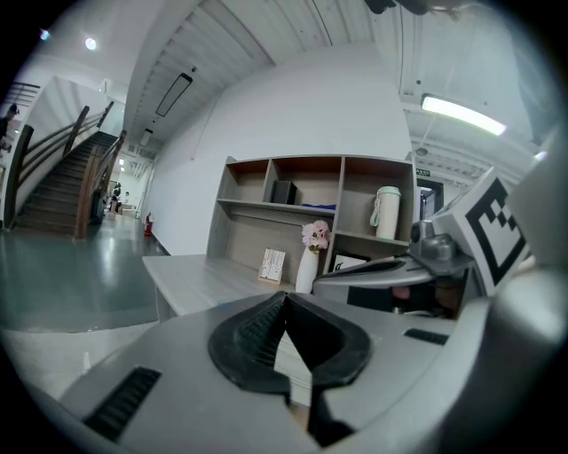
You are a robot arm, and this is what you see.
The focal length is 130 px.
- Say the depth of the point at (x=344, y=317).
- The point at (x=344, y=317) sits about 2.4 inches away.
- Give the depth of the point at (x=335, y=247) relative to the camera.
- Looks like 21.1 inches.
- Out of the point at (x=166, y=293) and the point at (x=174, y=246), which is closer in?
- The point at (x=166, y=293).
